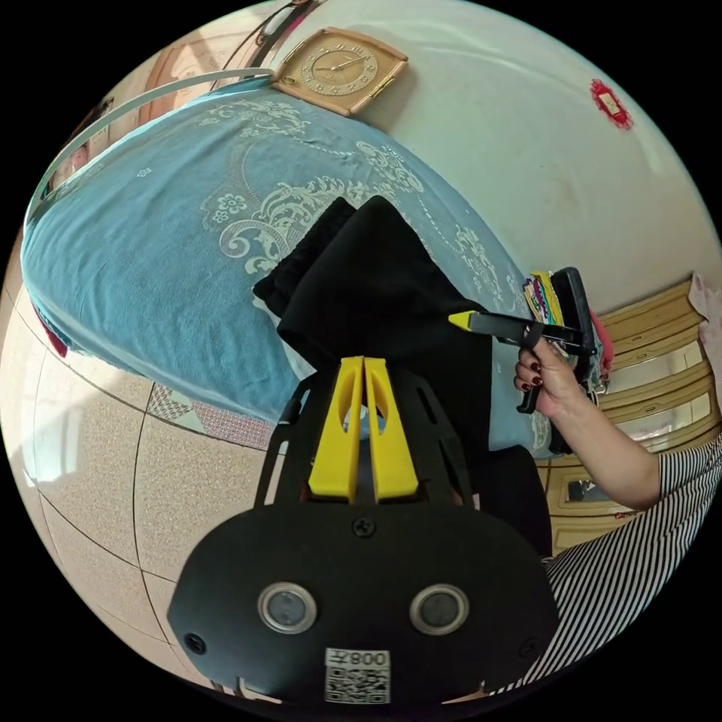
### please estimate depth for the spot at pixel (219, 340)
about 12.2 inches

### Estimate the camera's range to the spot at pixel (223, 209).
about 13.1 inches

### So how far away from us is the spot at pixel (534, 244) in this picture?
about 54.7 inches

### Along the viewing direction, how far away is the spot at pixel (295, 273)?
about 13.2 inches

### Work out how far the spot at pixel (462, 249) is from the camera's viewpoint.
about 37.0 inches

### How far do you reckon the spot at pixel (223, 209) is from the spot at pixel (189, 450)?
about 53.8 inches

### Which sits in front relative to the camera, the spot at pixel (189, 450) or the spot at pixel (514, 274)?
the spot at pixel (189, 450)

